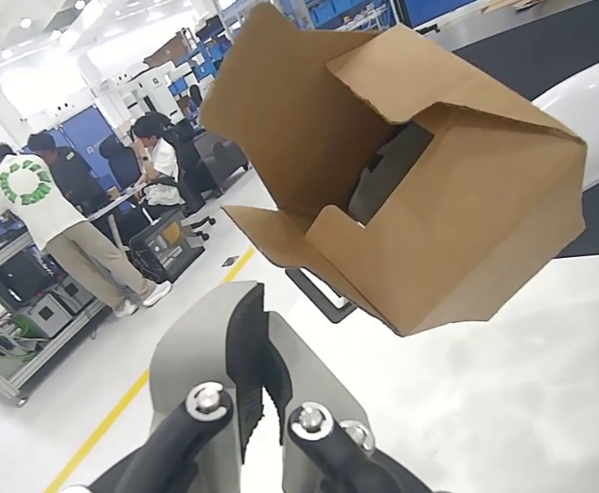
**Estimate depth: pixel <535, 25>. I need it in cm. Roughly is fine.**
92

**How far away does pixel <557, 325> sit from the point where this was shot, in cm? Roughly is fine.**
50

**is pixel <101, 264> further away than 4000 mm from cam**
Nope

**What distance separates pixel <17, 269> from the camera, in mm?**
3005

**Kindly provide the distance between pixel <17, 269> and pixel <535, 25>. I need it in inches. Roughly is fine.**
141

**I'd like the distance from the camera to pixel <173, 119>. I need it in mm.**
4576

